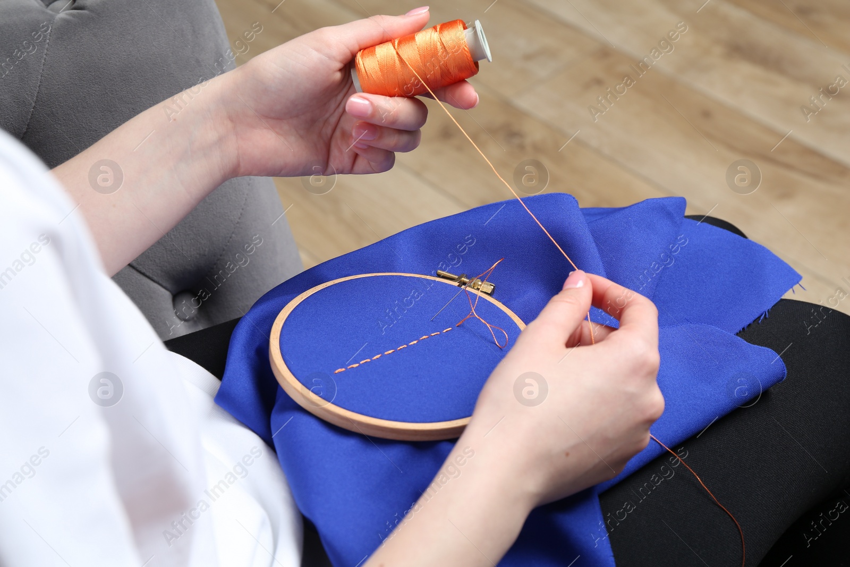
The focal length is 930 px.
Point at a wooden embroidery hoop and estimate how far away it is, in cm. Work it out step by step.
Pixel: (348, 415)
Edges: (269, 356), (467, 417)
Size in pixels = √((467 - 269)² + (417 - 356)²) = 207 px
Physical size ≈ 11.8 cm
Depth = focal length × physical size / size in pixels = 930 × 11.8 / 207 = 53.0 cm
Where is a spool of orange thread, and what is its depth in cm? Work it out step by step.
Pixel: (423, 60)
Edges: (351, 77), (485, 42)
Size in pixels = √((485 - 351)² + (77 - 42)²) = 138 px
Physical size ≈ 9.3 cm
Depth = focal length × physical size / size in pixels = 930 × 9.3 / 138 = 62.7 cm
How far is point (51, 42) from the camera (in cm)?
67.4
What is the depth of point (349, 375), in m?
0.55
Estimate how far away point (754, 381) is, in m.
0.58
